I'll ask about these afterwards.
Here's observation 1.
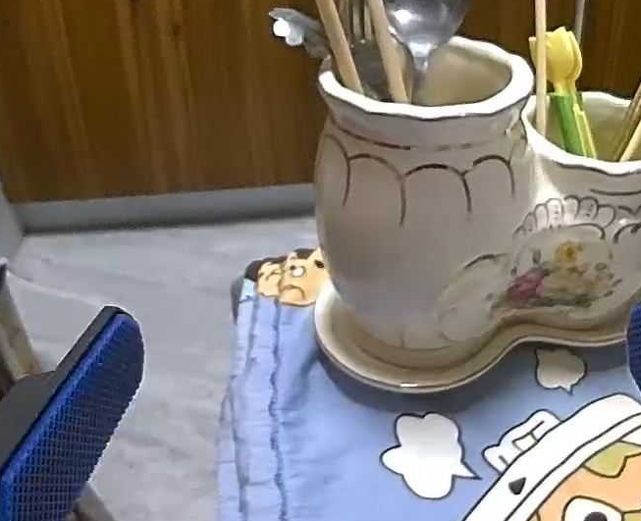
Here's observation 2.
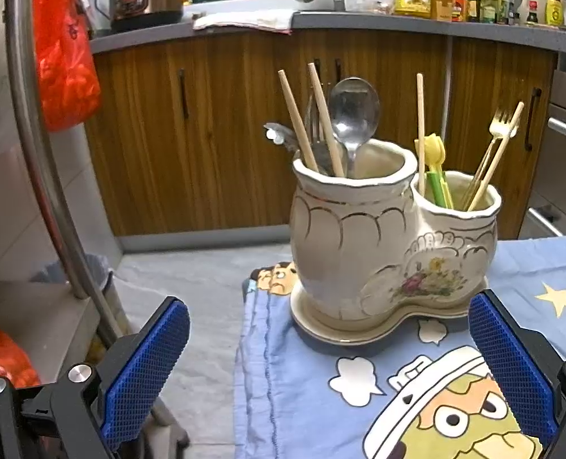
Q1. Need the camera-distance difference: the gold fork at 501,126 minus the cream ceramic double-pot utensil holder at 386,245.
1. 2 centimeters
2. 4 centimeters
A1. 2

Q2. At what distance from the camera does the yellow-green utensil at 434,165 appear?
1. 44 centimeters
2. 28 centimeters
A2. 2

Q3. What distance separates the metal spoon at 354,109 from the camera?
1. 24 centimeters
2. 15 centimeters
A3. 1

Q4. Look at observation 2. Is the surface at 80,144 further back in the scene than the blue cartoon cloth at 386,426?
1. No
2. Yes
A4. 2

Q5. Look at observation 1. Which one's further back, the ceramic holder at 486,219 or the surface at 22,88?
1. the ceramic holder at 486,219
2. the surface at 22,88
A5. 2

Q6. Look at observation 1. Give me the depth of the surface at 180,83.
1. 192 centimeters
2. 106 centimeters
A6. 2

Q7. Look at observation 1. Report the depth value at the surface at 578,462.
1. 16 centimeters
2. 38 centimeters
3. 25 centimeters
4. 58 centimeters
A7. 3

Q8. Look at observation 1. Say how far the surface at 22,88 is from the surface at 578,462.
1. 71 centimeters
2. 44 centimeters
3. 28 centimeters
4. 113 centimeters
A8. 4

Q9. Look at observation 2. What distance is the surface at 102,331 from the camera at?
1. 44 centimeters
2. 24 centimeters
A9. 1

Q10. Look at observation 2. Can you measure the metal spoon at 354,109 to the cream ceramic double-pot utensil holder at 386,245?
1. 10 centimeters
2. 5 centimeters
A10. 1

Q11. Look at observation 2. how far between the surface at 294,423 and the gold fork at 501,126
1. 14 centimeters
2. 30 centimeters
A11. 2

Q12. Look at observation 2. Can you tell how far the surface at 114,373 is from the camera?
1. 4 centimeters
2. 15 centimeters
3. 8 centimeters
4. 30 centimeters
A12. 3

